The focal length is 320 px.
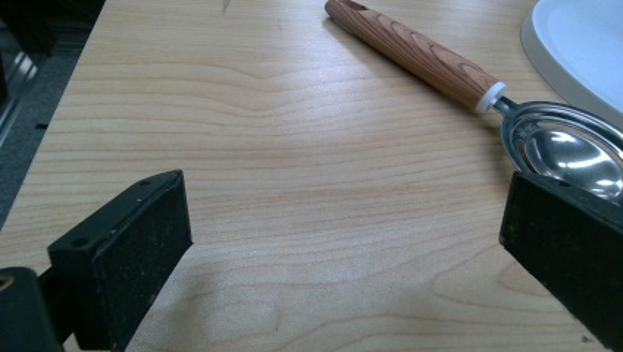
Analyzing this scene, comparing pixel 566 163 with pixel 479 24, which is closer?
pixel 566 163

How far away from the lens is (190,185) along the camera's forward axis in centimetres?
12.6

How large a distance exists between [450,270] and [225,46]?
163 mm

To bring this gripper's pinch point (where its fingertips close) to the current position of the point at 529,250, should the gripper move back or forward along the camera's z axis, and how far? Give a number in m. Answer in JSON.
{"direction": "back", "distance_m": 0.031}

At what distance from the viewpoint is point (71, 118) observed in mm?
139

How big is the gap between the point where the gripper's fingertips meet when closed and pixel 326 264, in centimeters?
3.0

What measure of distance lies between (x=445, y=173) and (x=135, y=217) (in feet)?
0.415

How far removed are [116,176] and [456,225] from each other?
0.137m

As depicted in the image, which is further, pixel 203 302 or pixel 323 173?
pixel 323 173

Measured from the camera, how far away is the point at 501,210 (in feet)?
0.449

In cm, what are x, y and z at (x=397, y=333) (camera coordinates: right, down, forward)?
(2.8, 5.1, 10.3)

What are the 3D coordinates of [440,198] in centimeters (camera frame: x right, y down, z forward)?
(5.5, 1.0, 13.6)

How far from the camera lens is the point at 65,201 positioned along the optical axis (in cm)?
11.6

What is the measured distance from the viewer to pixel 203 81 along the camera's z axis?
16.3 centimetres

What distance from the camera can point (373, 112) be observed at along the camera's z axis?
164mm

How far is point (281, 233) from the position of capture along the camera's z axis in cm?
11.9

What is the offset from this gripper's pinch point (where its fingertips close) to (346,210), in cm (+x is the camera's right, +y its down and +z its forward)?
(0.4, 1.2, 1.6)

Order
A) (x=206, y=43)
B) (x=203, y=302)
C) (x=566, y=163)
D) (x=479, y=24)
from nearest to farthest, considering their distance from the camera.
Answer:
(x=203, y=302) → (x=566, y=163) → (x=206, y=43) → (x=479, y=24)

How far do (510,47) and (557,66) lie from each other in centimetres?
3.7

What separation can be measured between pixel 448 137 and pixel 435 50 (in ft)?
0.163

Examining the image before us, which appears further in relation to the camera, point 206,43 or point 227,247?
point 206,43

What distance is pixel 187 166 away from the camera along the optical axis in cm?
13.1

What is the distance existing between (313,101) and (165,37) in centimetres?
9.6

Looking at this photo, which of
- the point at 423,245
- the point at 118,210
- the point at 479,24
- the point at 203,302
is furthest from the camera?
the point at 479,24

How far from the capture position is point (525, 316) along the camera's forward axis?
0.364ft

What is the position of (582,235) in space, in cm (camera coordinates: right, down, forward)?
(5.8, 1.3, 6.7)

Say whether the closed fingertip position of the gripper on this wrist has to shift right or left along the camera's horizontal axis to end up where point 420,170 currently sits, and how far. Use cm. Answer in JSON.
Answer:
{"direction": "right", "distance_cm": 4.0}
